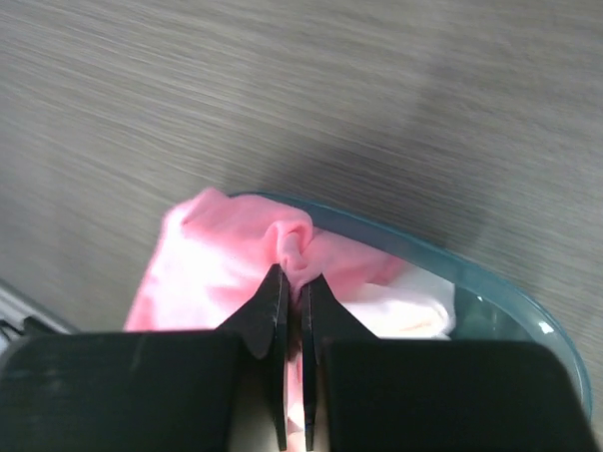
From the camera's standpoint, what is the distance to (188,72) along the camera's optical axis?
0.298 metres

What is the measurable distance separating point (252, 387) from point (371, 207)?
0.744 feet

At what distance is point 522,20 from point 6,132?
48.1cm

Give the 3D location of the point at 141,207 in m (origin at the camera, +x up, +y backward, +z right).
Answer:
(0.018, -0.369, -0.151)

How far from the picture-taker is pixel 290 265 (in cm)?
13.1

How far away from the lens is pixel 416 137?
9.62 inches

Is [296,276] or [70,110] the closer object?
[296,276]

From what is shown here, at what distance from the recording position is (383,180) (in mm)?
262

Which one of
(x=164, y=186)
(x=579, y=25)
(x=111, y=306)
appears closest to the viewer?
(x=579, y=25)

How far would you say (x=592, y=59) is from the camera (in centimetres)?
19.6

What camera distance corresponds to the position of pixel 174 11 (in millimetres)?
286

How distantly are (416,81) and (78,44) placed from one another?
0.947ft

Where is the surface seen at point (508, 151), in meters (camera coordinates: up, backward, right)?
(0.044, -0.226, 0.121)

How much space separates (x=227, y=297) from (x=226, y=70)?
178 millimetres

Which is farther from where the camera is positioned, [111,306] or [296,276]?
[111,306]

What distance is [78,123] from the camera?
0.365m

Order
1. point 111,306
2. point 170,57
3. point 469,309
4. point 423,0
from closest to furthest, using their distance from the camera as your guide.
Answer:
point 423,0 → point 469,309 → point 170,57 → point 111,306

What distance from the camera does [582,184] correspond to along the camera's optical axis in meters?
0.216

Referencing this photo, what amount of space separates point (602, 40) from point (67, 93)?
0.404m

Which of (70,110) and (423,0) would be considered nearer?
(423,0)

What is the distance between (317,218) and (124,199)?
206 mm

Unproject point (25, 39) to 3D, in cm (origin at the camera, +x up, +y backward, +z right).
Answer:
(17.2, -35.8, -25.4)

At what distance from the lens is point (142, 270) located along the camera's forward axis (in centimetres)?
39.8
